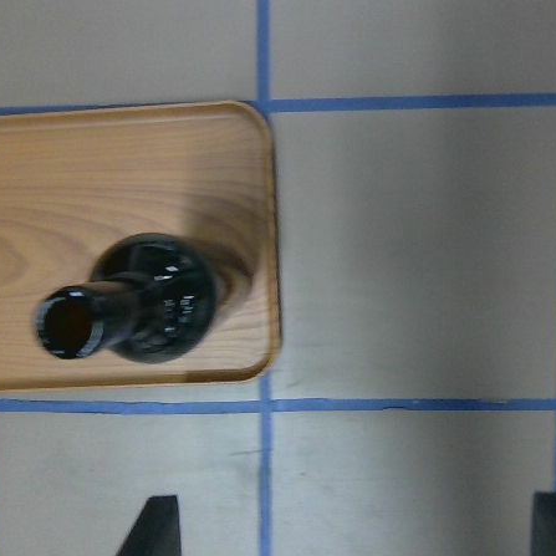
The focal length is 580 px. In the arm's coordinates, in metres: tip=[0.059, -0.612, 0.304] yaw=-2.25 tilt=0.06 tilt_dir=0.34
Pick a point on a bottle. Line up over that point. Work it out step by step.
Bottle: pixel (147, 305)
Where the gripper would land: (341, 342)
Error right in the image ~ -0.095 m
Error up in the image ~ 0.047 m
Image right, in the arm's axes = (cos(yaw), sin(yaw)) = (cos(-2.25), sin(-2.25)) = (-0.628, -0.778)
Image up, in the arm's axes = (-sin(yaw), cos(yaw)) = (0.778, -0.628)
Move = error right * image right + error up * image up = -0.095 * (-0.628, -0.778) + 0.047 * (0.778, -0.628) = (0.096, 0.044) m
New position = tip + move = (0.059, -0.612) + (0.096, 0.044) = (0.155, -0.568) m
Length of the move = sqrt(0.096**2 + 0.044**2) = 0.106 m
Lined up to begin with (within 0.02 m)? 0.106 >= 0.02, so no
